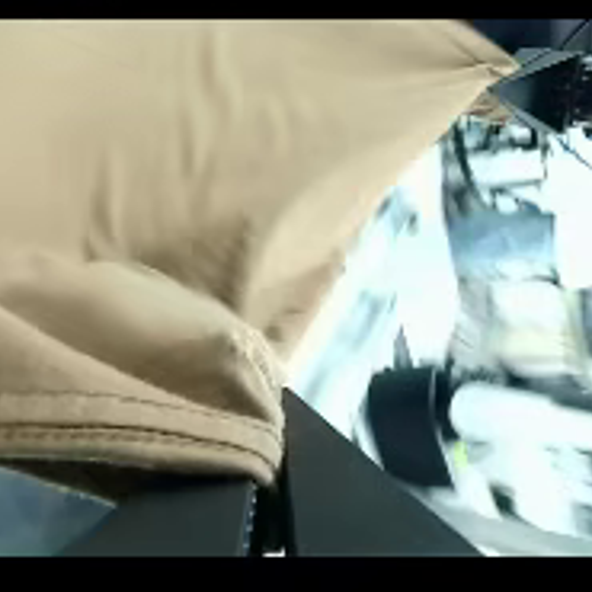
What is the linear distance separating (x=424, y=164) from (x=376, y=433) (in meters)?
0.433

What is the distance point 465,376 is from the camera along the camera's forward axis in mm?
786

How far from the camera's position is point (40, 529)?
402 mm

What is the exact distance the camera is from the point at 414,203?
1.019 meters

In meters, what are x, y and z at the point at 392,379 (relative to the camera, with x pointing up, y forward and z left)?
(-0.088, 0.811, -0.101)

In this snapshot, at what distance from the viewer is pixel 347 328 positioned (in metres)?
0.837

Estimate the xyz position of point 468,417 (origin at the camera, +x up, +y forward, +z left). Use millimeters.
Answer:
(-118, 752, -168)

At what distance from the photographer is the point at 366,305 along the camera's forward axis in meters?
0.897

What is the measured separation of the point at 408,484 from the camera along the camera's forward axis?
0.810 m

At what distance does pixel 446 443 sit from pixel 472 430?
0.042m

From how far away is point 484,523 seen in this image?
0.592 metres

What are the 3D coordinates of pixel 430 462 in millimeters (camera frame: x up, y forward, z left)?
(-170, 788, -137)

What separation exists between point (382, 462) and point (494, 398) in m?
0.143

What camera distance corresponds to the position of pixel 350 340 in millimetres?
844

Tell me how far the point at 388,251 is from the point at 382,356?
0.563 feet

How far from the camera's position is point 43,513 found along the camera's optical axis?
1.328 ft
